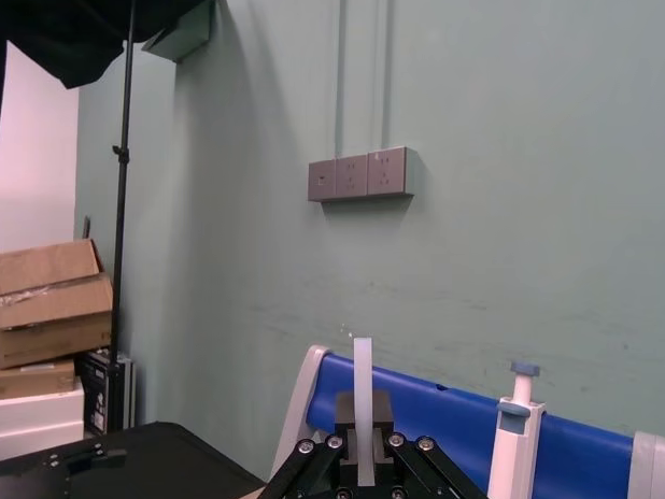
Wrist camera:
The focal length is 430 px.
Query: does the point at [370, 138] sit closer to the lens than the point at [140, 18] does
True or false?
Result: True
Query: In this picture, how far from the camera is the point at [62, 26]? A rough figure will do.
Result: In camera coordinates, the point at [62, 26] has a depth of 1.08 m.
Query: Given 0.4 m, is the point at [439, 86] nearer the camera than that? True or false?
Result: False
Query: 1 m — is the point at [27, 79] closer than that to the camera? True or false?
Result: False
